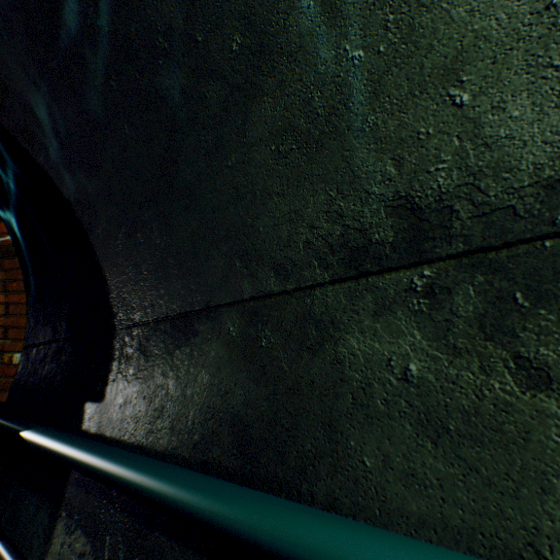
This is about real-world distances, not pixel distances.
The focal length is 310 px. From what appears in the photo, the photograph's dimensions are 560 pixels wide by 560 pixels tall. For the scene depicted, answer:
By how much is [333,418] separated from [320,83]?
99 centimetres

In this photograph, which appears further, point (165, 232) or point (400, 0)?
point (165, 232)

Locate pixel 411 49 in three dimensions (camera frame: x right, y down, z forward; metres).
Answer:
(0.34, -0.60, 0.82)

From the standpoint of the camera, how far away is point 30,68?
6.27 feet

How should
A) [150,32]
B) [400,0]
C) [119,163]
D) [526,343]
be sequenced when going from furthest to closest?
[119,163], [150,32], [400,0], [526,343]

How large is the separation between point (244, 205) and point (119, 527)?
131cm

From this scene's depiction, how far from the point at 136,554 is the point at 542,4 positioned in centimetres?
189

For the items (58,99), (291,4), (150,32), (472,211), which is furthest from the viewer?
(58,99)

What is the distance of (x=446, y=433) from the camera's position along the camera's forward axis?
62 cm

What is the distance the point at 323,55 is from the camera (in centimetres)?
98

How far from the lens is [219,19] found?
46.7 inches

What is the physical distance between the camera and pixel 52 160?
7.21ft

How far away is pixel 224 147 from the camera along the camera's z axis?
4.18ft

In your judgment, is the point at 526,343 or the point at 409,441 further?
the point at 409,441

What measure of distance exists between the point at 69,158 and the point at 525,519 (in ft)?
8.69

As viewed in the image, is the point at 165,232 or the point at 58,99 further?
the point at 58,99

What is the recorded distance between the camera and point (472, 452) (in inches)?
22.8

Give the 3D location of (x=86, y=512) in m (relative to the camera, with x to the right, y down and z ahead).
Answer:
(-0.84, 1.02, 1.35)

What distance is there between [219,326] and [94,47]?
1.54 meters

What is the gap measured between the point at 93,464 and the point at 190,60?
164 cm

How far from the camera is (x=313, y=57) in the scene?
100cm

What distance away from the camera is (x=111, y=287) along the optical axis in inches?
75.7

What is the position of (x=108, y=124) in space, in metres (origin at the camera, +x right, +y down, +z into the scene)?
(-0.93, -0.84, 1.74)
